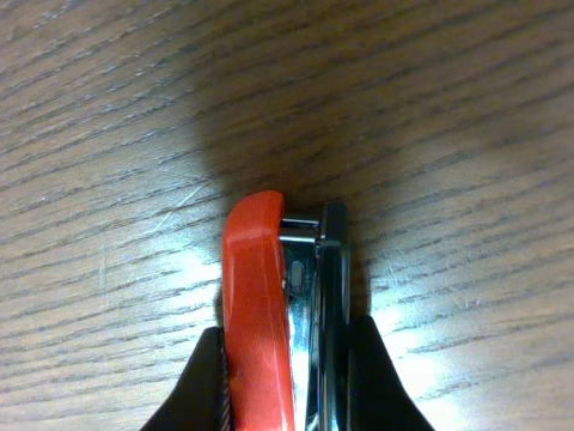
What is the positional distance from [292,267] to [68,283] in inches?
2.43

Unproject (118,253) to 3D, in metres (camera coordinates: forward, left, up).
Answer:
(0.094, 0.041, -0.009)

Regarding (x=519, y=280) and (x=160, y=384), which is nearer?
(x=519, y=280)

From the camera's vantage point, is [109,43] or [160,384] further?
[160,384]

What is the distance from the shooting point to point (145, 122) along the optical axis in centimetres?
7.9

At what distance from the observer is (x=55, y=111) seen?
79mm

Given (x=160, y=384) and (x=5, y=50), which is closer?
(x=5, y=50)

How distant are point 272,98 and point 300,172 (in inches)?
0.63

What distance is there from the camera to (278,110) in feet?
0.247

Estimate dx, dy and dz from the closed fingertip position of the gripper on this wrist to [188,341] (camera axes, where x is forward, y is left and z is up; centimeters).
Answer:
(1.1, 2.7, 0.0)

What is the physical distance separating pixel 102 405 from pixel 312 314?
8.7 cm

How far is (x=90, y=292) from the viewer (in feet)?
0.331

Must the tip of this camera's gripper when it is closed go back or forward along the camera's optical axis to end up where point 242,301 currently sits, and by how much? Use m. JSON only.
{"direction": "back", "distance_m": 0.019}

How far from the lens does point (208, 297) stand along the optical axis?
9.8 centimetres

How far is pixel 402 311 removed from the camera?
95mm

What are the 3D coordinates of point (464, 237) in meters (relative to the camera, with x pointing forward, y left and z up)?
(0.085, -0.039, -0.005)

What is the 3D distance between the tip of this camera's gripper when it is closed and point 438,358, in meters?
0.041

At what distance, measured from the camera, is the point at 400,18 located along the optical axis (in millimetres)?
66

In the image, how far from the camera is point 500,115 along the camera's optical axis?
72 millimetres

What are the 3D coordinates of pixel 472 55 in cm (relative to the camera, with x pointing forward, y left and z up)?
(6.8, -3.3, 2.8)

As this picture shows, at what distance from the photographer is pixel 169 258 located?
0.307 feet

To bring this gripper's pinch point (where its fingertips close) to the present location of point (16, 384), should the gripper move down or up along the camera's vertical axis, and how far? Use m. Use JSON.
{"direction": "down", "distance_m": 0.019}

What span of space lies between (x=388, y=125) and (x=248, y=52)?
3.0 cm

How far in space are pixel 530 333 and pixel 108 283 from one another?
0.106 meters

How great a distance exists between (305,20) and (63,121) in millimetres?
53
